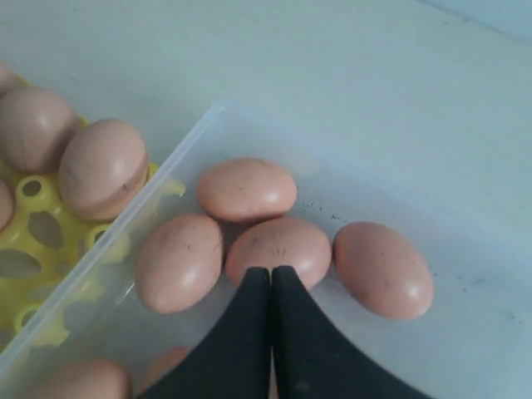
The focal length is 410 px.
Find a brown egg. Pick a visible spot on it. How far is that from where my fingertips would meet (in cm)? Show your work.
Where the fingertips would meet: pixel (269, 297), depth ≈ 12.0 cm
Brown egg: pixel (381, 269), depth ≈ 20.3 cm
Ahead = object depth - fingertip depth = 20.3 - 12.0 = 8.3 cm
Right of the fingertips ≈ 5.6 cm
Down from the fingertips ≈ 0.9 cm
Total distance = √(ahead² + right² + down²) = √(8.3² + 5.6² + 0.9²) = 10.1 cm
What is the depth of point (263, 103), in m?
0.30
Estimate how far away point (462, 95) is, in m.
0.31
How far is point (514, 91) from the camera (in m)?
0.31
